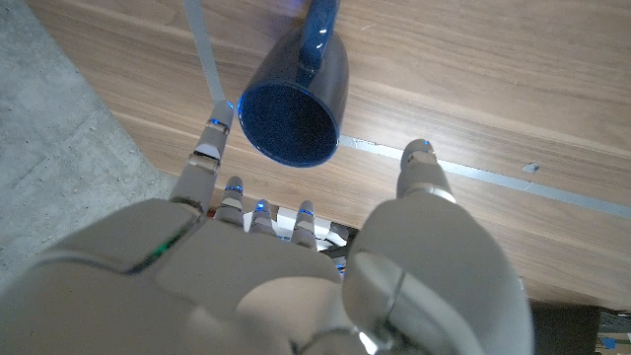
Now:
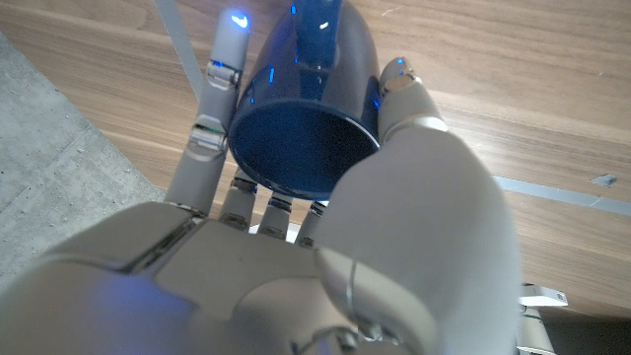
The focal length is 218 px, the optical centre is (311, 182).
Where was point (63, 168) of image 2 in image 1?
[77, 143]
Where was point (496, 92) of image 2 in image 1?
[446, 93]
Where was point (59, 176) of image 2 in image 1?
[73, 150]
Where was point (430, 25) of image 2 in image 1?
[396, 39]
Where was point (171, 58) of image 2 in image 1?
[190, 50]
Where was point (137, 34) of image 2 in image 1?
[164, 28]
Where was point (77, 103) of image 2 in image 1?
[94, 84]
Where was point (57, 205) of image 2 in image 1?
[70, 177]
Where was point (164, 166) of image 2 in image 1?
[167, 148]
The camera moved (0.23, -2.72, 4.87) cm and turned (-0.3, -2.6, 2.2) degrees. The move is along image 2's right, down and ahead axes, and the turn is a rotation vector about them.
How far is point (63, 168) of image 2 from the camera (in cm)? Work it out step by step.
Match in image 1: (77, 143)
Lens distortion: small
Corrected for the turn = (77, 143) rotated by (0.3, 2.6, -2.2) degrees = (96, 152)
Parallax in x = 96 − 63 = 33 px
Pixels from centre = 96 − 311 = -215 px
Depth = (focal length × move right − pixels from centre × move ahead) / parallax = (218 × 0.23 − (-215) × 4.87) / 33 = (50.14 − (-1047.05)) / 33 = 1097.19 / 33 = 33.2 cm
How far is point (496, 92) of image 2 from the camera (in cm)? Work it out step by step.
Match in image 1: (446, 93)
Lens distortion: small, but non-square pixels can throw off triangulation
Depth ≈ 17.4 cm
